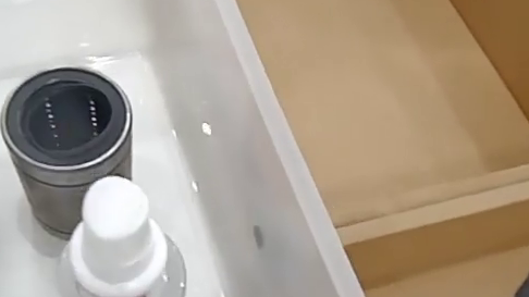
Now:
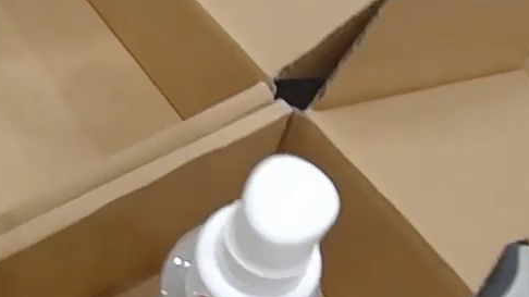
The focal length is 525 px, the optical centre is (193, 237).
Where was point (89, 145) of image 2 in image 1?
[461, 132]
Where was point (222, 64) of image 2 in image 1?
out of view
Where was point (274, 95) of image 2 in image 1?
out of view
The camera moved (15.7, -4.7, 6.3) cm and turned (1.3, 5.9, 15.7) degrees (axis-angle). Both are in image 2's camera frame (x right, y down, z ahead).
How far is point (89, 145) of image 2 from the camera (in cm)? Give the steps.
Match in image 1: (461, 132)
Lens distortion: too large to triangulate
Estimated depth ≈ 25.7 cm
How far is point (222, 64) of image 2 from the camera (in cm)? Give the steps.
Match in image 1: out of view, so can't triangulate
Estimated depth ≈ 21.6 cm
